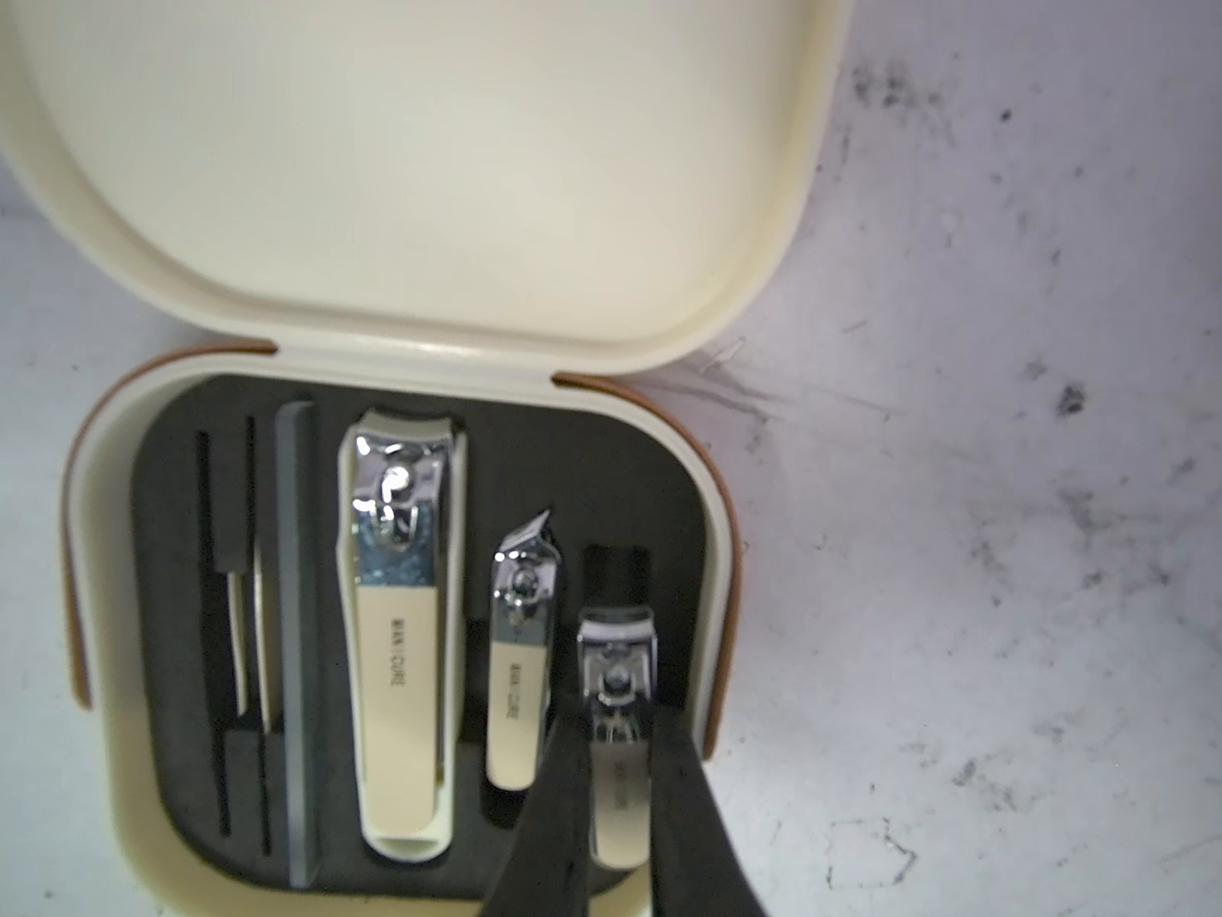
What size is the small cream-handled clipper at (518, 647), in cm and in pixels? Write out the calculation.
True span ≈ 5.2 cm
Edge pixels: (506, 789), (530, 521)
Apparent span = √((530 - 506)² + (789 - 521)²) = 269 px
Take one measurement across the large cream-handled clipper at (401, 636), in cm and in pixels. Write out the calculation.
True span ≈ 2.0 cm
Edge pixels: (346, 636), (463, 637)
Apparent span = √((463 - 346)² + (637 - 636)²) = 117 px
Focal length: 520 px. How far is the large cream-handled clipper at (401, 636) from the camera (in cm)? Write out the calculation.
Depth = focal length × true span / apparent span = 520 × 2.0 / 117 = 8.9 cm
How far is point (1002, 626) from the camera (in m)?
0.115
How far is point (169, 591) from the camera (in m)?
0.089
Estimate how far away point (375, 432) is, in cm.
8.2
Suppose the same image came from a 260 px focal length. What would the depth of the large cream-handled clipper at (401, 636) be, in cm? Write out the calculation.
Depth = focal length × true span / apparent span = 260 × 2.0 / 117 = 4.4 cm
